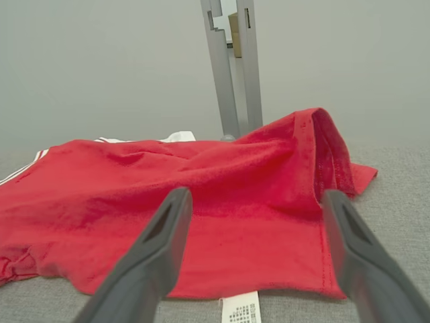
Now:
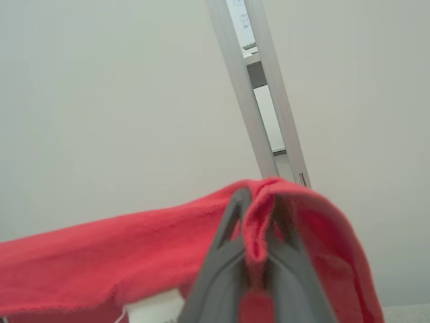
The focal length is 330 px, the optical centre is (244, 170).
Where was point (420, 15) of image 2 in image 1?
out of view
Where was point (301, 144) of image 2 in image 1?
out of view
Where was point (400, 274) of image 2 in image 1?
hidden
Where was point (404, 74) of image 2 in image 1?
out of view
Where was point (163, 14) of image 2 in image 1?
out of view
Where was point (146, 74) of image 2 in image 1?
out of view
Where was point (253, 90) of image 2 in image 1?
out of view
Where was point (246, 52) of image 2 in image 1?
out of view
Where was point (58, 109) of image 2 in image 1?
out of view
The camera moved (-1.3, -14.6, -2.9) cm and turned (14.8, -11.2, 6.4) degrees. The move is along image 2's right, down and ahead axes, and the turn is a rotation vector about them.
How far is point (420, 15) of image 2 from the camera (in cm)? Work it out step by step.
Same point in image 1: out of view, so can't triangulate
Depth ≈ 55.8 cm
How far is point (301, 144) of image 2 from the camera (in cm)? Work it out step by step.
Same point in image 1: out of view, so can't triangulate
Depth ≈ 68.6 cm
